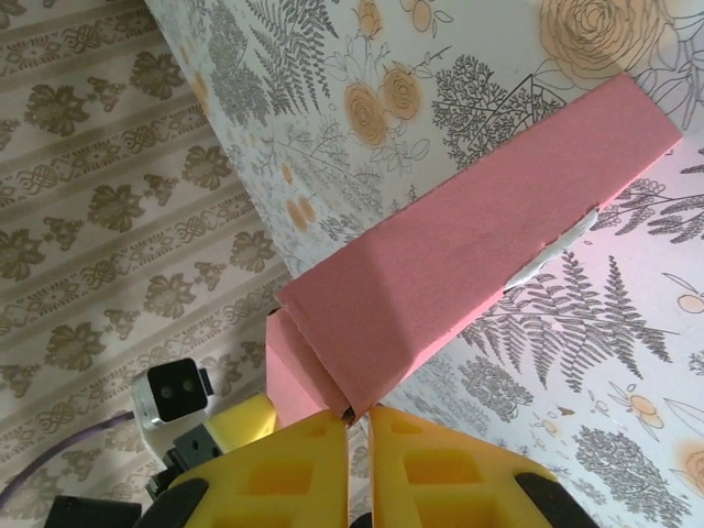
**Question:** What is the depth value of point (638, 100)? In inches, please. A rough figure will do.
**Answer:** Estimated at 5 in.

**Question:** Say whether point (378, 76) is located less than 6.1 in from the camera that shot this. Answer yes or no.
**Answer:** No.

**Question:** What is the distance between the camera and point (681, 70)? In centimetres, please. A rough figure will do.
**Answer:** Close to 12 cm.

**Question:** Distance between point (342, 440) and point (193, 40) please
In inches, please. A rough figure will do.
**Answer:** Close to 19 in.

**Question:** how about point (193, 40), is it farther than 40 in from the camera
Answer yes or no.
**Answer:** No.

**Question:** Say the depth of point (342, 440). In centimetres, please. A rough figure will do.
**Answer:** 7 cm.

